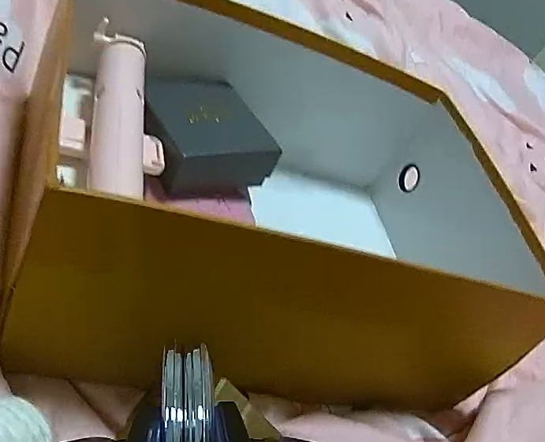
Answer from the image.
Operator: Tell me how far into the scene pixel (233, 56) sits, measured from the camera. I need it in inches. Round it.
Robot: 15 inches, roughly.
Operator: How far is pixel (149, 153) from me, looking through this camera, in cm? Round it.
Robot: Its depth is about 33 centimetres.
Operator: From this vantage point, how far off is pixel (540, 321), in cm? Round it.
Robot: It's 31 centimetres away.
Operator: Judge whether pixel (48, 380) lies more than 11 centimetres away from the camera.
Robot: Yes
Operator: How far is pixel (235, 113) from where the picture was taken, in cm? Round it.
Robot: I'd estimate 38 centimetres.
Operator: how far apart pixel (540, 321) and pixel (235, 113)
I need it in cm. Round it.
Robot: Just about 23 centimetres.
